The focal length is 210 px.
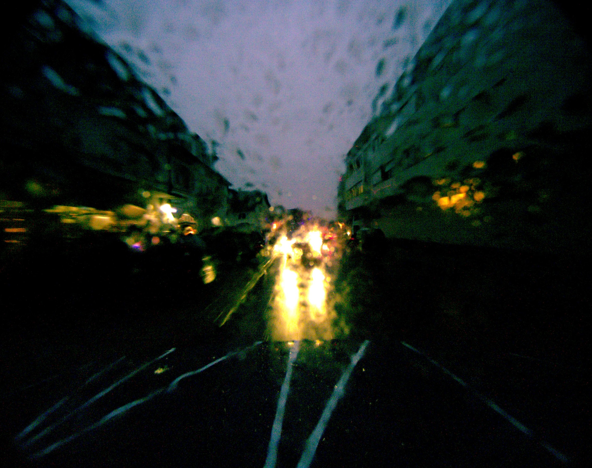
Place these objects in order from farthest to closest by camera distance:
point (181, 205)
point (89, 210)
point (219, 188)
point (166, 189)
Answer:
point (219, 188)
point (181, 205)
point (166, 189)
point (89, 210)

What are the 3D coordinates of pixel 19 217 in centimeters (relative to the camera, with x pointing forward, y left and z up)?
(696, 929, 63)

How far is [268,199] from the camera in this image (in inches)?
1762

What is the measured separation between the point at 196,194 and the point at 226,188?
8112 millimetres

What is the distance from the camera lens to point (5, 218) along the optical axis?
6.72 metres

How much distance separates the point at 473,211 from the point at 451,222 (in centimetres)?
139

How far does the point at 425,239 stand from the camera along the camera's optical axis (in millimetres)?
12391

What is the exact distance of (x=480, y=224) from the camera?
340 inches

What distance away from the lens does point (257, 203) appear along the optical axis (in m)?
40.0

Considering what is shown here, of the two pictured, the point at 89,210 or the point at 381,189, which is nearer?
the point at 89,210

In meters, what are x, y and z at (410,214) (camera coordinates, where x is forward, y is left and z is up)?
(13.99, -7.63, 1.48)

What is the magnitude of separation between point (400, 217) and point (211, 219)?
1653 cm

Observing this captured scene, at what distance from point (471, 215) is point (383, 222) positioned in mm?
9424

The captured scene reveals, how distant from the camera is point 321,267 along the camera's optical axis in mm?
9524

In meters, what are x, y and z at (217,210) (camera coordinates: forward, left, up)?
(19.50, 7.49, 2.43)

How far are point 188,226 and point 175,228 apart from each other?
385 cm

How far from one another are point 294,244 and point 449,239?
7.89 meters

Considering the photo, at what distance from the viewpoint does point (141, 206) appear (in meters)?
10.8

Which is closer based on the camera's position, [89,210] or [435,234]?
[89,210]

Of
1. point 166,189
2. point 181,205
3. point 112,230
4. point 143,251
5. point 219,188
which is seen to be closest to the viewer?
point 143,251

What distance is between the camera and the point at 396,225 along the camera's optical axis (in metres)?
16.1

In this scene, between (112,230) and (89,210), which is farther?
(112,230)

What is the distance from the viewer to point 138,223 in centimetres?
1252
